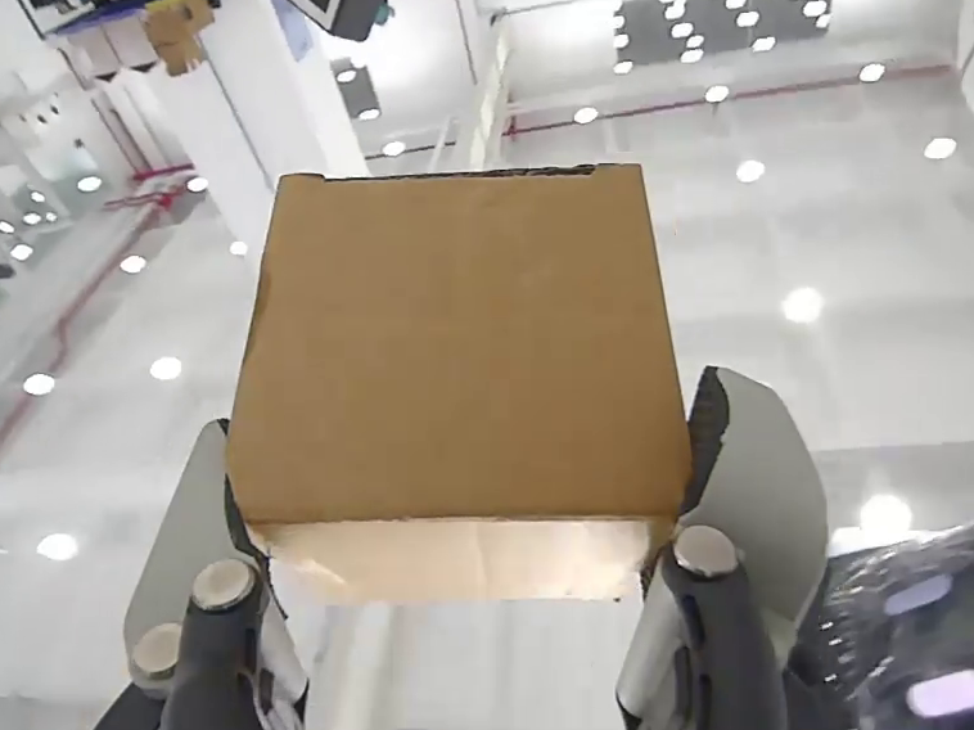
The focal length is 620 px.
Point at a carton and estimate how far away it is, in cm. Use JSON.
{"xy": [454, 342], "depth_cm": 11.1}
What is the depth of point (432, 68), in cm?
620.2
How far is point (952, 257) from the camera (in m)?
4.241
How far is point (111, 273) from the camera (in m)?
5.416
